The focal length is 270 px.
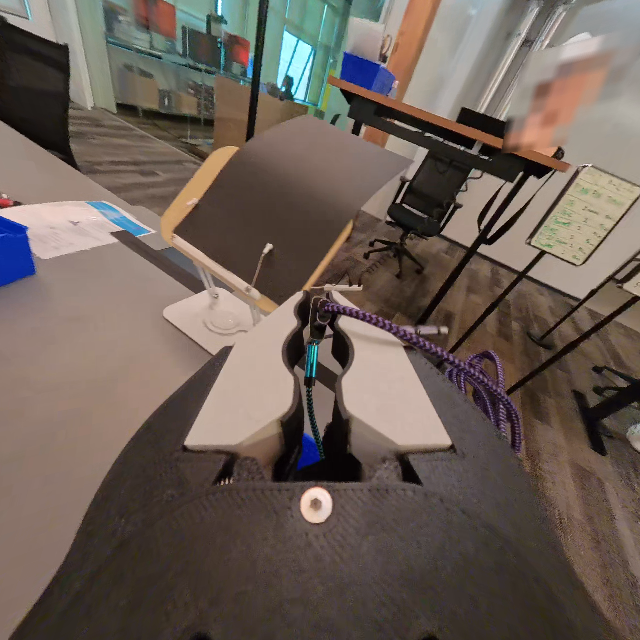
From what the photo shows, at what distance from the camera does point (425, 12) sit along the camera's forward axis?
1875 millimetres

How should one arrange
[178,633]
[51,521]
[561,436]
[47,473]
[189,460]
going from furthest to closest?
[561,436], [47,473], [51,521], [189,460], [178,633]

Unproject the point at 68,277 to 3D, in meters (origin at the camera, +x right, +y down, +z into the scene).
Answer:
(-0.550, -0.093, 0.586)

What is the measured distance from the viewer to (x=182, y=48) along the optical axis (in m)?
4.264

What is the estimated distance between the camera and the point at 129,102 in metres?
4.156

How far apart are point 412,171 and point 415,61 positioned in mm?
1472

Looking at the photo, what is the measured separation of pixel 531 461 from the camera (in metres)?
1.464

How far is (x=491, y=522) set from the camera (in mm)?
50

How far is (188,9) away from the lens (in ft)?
13.464

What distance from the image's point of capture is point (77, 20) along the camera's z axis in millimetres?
3430

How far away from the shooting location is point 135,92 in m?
4.090

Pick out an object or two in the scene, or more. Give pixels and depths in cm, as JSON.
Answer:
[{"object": "smooth grey desk", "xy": [86, 346], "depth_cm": 47.9}, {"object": "hub", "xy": [317, 320], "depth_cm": 12.5}]

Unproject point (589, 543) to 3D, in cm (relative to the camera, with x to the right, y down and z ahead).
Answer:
(120.9, 100.4, 120.6)

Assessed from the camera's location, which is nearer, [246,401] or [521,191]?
[246,401]

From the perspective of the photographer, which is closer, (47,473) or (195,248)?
(47,473)

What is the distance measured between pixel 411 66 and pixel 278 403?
2.926 metres

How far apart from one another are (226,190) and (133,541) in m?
0.576
